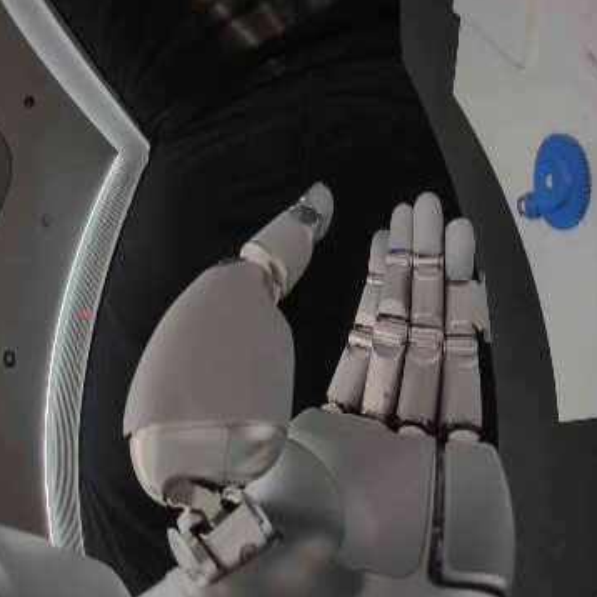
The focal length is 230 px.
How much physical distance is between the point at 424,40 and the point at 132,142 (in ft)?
6.360

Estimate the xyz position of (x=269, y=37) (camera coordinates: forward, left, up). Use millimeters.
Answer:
(858, 172, 1058)

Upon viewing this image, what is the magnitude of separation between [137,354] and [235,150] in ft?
3.076

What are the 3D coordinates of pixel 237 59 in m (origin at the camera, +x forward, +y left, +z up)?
(0.965, 0.359, 1.049)

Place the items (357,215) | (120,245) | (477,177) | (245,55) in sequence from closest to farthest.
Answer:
(477,177), (357,215), (245,55), (120,245)

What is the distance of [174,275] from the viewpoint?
0.969 m

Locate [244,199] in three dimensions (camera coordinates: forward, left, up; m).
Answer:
(0.890, 0.226, 0.323)

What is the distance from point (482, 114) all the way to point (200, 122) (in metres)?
1.536

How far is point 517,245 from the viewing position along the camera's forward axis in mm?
176

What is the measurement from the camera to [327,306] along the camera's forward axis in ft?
2.041

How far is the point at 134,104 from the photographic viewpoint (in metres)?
1.147

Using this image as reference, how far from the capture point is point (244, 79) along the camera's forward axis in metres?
1.064

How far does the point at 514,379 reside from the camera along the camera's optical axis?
0.670ft

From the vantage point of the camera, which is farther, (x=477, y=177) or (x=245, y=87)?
(x=245, y=87)

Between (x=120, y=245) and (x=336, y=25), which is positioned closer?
(x=336, y=25)

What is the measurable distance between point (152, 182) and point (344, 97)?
1.297 metres

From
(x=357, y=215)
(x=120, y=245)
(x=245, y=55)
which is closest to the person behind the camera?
(x=357, y=215)

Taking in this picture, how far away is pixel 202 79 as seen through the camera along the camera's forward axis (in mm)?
1062

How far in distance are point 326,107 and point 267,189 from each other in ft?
1.285

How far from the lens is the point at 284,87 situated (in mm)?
982

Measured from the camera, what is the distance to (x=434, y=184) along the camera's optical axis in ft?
1.929

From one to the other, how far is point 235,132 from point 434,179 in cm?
96.0
